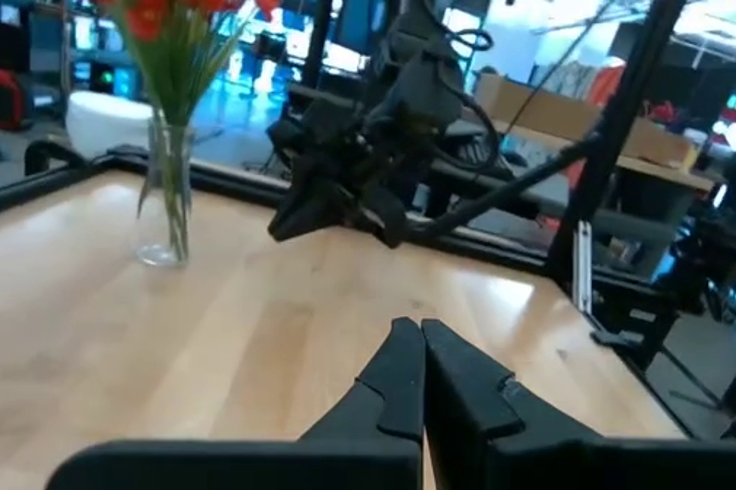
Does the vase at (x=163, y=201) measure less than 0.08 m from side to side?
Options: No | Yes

Yes

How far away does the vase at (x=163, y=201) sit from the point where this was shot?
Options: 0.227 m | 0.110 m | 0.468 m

0.468 m

